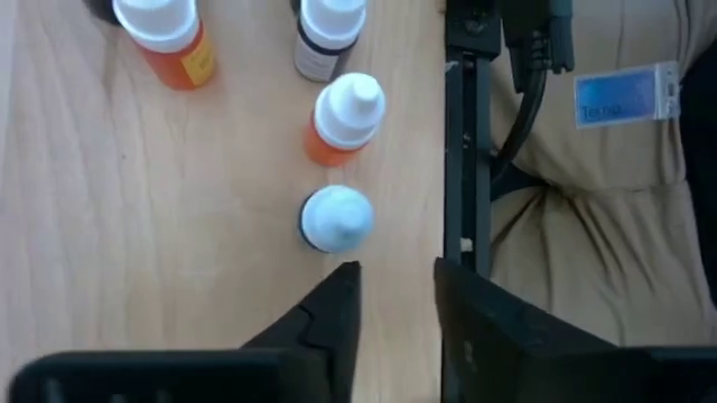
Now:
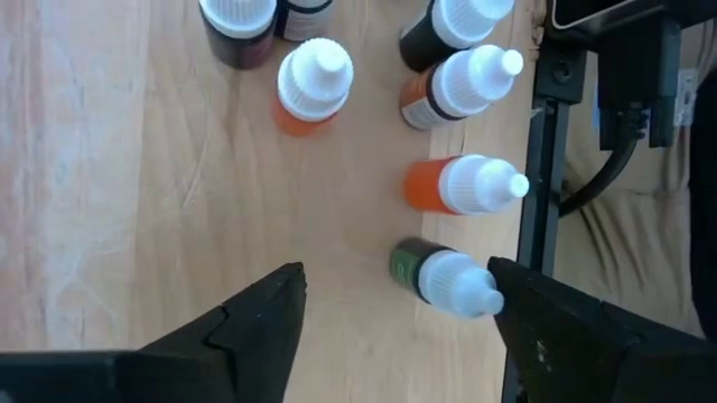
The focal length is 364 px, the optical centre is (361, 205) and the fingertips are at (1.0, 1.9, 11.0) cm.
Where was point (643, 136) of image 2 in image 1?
[548, 65]
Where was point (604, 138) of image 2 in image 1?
[516, 78]
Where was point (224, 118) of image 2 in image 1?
[101, 72]
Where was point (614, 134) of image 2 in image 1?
[522, 70]
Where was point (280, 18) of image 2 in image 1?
out of view
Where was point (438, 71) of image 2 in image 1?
[302, 4]
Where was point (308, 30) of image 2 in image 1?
out of view
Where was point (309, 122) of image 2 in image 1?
[164, 55]
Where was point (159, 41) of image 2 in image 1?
out of view
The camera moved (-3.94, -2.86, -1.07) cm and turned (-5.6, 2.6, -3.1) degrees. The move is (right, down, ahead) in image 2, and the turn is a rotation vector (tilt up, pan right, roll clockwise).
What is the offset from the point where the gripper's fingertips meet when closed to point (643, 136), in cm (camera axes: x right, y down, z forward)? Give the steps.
In image 1: (548, 65)
Lens distortion: small
Corrected for the turn = (548, 65) rotated by (5.6, -2.6, 3.1) degrees = (543, 37)
Shift in x = 543 - 643 = -100 px
Pixels from centre = 543 - 361 = 182 px
Depth = (focal length * move right - pixels from centre * move ahead) / shift = (364 * (-3.94) - 182 * (-1.07)) / (-100) = (-1434.16 - (-194.74)) / (-100) = -1239.42 / (-100) = 12.4 cm
Right of the camera ≈ 9.8 cm
Down from the camera ≈ -2.4 cm
Offset = (right, down, depth) - fingertips = (9.8, -2.4, 12.4) - (1.0, 1.9, 11.0) = (8.8, -4.3, 1.4) cm
If I closed now, would that point be between the fingertips? no
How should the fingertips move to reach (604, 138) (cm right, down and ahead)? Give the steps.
In image 1: (516, 78)
Lens distortion: small
Corrected for the turn = (516, 78) rotated by (5.6, -2.6, 3.1) degrees = (510, 48)
Shift in x = 510 - 604 = -94 px
Pixels from centre = 510 - 361 = 149 px
Depth = (focal length * move right - pixels from centre * move ahead) / shift = (364 * (-3.94) - 149 * (-1.07)) / (-94) = (-1434.16 - (-159.43)) / (-94) = -1274.73 / (-94) = 13.6 cm
Right of the camera = (x - centre x) * depth / focal length = (604 - 361) * 13.6 / 364 = 9.1 cm
Down from the camera = (y - centre y) * depth / focal length = (138 - 205) * 13.6 / 364 = -2.5 cm
Offset = (right, down, depth) - fingertips = (9.1, -2.5, 13.6) - (1.0, 1.9, 11.0) = (8.1, -4.4, 2.6) cm
If I closed now, would that point be between the fingertips? no
